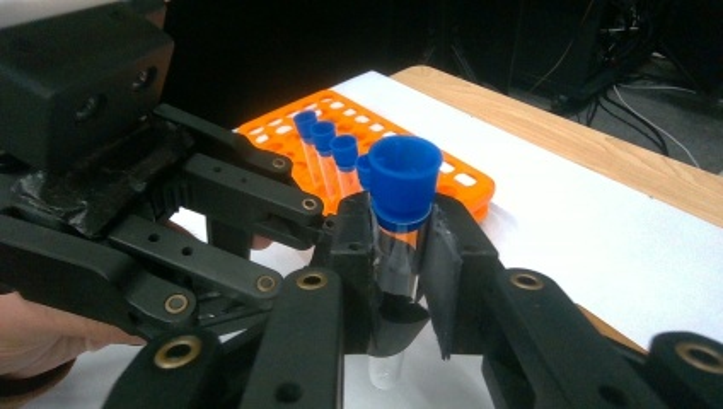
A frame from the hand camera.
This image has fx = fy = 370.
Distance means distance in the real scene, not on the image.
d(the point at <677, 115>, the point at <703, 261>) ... 5.3 feet
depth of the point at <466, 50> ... 5.0 feet
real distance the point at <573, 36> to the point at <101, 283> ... 5.1 feet
